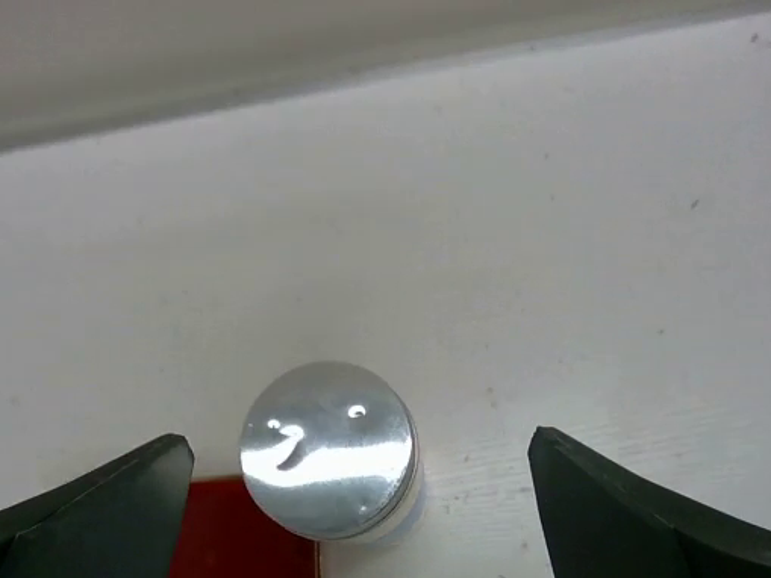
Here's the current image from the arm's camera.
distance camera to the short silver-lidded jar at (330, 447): 19.3 centimeters.
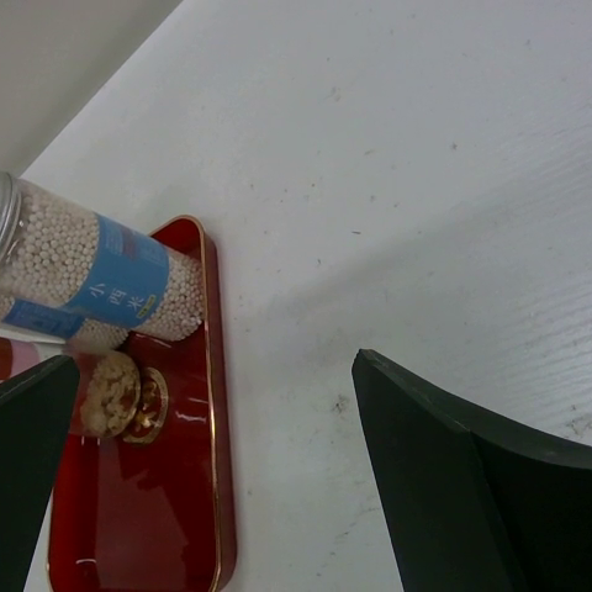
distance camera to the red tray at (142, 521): 30.6 centimeters.
